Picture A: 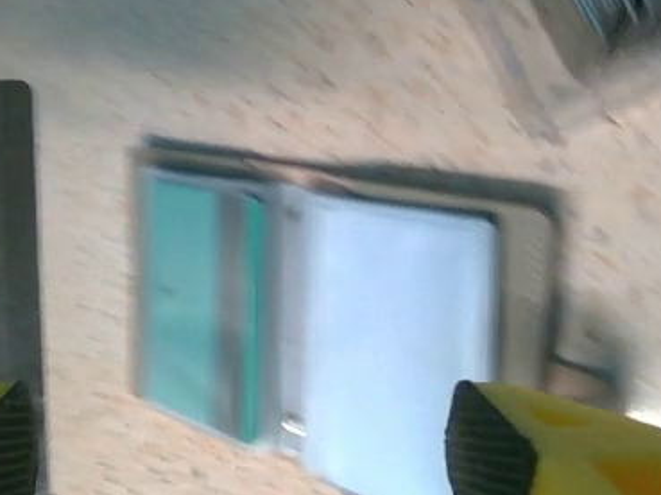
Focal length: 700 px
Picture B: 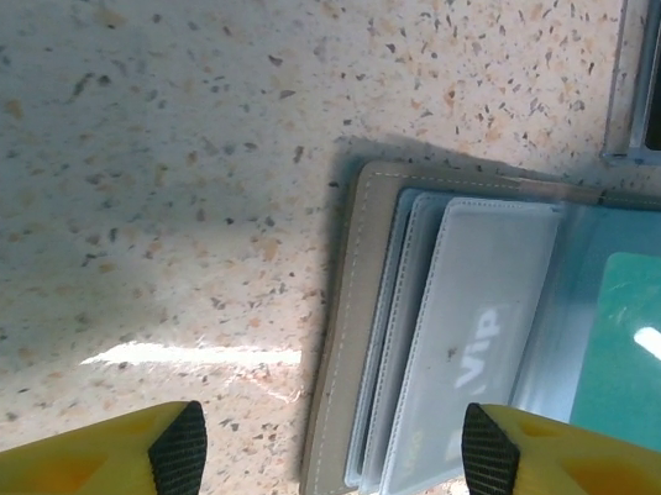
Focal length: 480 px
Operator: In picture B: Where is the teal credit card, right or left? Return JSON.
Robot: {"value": "right"}
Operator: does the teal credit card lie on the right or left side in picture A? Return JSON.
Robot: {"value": "left"}
